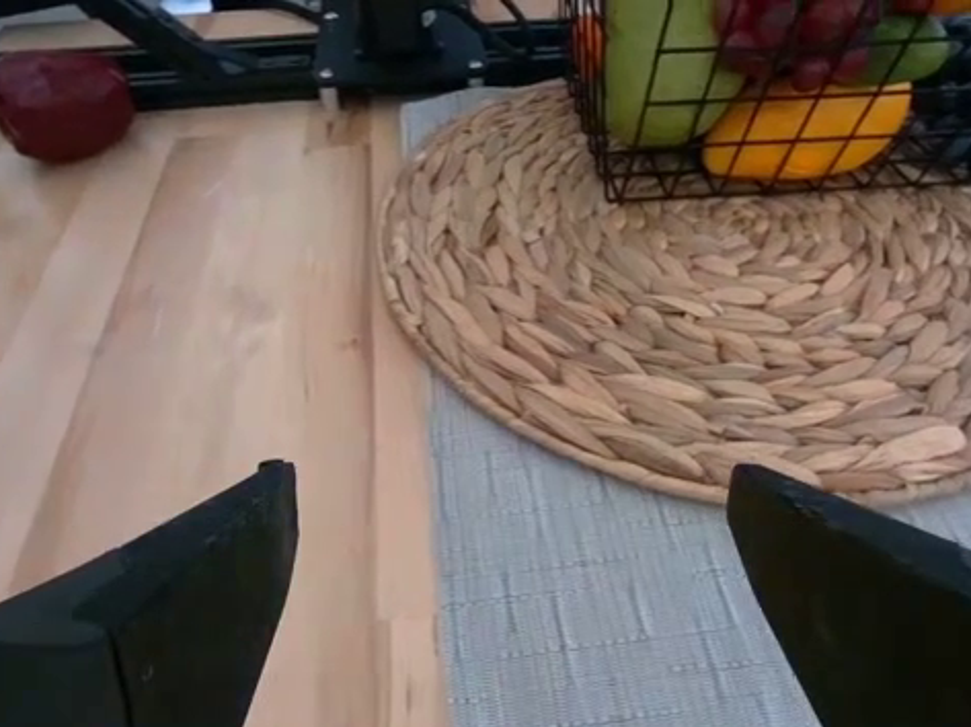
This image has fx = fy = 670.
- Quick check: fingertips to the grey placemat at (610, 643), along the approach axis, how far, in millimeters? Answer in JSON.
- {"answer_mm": 87}
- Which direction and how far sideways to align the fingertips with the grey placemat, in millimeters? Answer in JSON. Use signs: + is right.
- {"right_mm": 41}
